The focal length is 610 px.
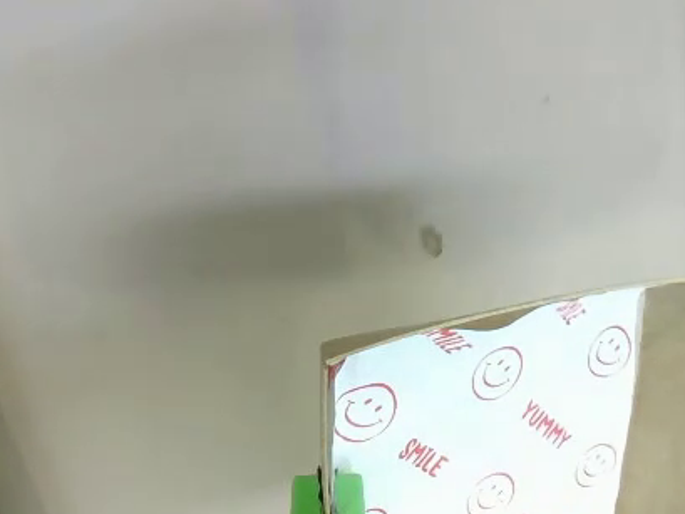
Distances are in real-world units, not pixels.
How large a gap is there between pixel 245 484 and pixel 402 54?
238mm

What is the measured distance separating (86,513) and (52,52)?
236 mm

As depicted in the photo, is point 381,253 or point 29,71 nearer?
point 29,71

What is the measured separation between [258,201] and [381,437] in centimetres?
15.7

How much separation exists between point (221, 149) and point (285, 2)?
0.251ft

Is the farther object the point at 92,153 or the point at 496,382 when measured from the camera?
the point at 92,153

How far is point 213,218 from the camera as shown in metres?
0.280

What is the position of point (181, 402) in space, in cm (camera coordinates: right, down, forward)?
(-8.1, 7.2, 29.2)

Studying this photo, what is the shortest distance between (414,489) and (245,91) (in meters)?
0.193

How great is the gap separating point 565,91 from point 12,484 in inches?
14.54

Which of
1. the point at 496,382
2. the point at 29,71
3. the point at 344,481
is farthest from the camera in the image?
the point at 29,71

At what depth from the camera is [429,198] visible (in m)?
0.307

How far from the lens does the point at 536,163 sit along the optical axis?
318 millimetres

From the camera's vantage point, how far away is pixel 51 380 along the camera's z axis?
273 mm

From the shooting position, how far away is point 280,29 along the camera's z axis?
0.273m

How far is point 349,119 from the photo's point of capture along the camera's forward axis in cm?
28.9

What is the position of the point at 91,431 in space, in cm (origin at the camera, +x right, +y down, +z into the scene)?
(-12.8, 8.6, 28.2)

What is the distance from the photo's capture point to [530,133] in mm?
314

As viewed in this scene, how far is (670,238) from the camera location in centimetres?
35.2

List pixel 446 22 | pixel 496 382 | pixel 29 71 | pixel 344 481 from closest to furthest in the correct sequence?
pixel 344 481, pixel 496 382, pixel 29 71, pixel 446 22

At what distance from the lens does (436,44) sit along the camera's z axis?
293 millimetres

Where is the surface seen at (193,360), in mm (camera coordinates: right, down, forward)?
(-73, 50, 290)

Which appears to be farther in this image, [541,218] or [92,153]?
[541,218]
